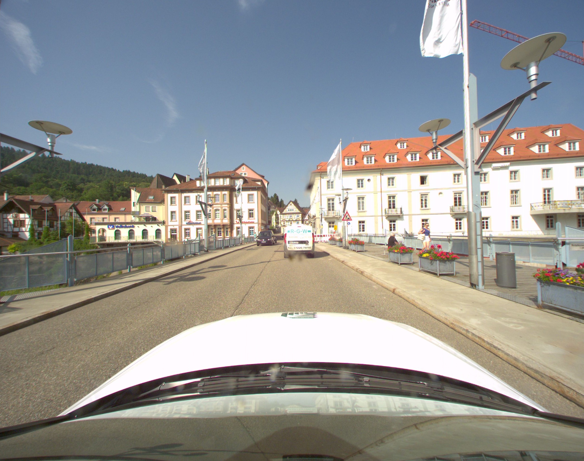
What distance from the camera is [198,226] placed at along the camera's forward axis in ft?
143

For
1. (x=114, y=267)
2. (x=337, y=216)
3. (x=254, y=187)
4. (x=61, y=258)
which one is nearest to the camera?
(x=61, y=258)

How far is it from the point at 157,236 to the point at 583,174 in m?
68.6

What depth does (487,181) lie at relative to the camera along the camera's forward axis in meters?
30.8

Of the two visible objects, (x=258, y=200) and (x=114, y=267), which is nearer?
(x=114, y=267)

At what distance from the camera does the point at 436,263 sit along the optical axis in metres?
6.42

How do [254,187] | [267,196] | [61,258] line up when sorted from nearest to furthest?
[61,258]
[254,187]
[267,196]

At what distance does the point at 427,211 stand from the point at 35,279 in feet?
121

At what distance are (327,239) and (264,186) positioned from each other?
29.3 meters

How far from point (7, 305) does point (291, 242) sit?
31.6 feet

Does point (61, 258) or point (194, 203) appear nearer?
point (61, 258)

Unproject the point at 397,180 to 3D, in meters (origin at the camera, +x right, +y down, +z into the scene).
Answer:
(14.94, -7.15, 32.25)

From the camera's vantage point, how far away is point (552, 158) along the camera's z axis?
95.5 ft

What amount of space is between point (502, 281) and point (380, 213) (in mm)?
28860

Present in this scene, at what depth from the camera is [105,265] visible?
7536 mm

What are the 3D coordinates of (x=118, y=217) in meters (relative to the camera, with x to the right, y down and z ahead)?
(-56.38, -3.60, 69.43)

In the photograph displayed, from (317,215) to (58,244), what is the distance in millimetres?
29650

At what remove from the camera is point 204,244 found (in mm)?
17909

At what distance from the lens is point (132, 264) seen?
8.77 meters

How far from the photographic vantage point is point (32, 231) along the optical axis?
4117 centimetres

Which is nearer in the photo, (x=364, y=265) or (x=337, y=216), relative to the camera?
(x=364, y=265)

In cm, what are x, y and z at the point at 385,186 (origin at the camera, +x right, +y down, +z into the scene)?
(1335, -626, 3248)

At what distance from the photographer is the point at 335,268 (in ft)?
27.9
